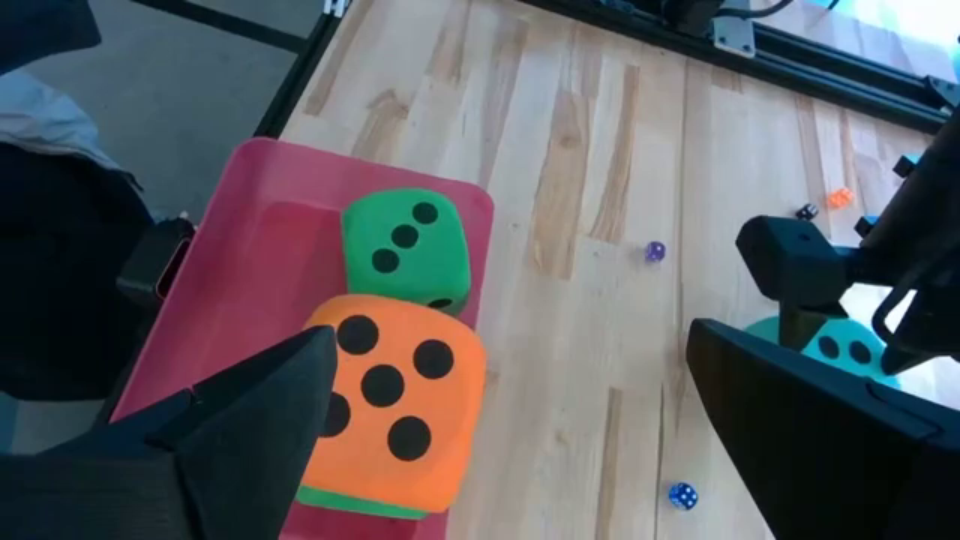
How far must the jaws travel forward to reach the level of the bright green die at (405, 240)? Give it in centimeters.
20.1
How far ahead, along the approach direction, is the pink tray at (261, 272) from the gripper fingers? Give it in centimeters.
24.7
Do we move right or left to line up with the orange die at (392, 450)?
left
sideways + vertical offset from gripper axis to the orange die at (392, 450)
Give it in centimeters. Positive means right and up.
-4.3, -7.6
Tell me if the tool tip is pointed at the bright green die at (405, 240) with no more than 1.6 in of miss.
No
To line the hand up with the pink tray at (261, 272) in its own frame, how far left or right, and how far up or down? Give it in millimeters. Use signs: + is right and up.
-174, -77
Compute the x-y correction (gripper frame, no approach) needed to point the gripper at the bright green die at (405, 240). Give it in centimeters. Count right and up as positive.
-5.6, -3.7
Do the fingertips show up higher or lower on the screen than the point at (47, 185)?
Lower
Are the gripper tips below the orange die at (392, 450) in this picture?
No
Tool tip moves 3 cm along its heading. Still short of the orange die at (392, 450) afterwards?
Yes
